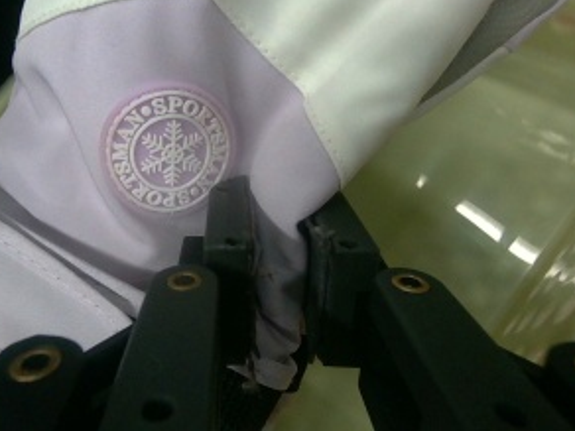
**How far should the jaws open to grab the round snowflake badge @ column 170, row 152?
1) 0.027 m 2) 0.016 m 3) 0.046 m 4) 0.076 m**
1) 0.027 m

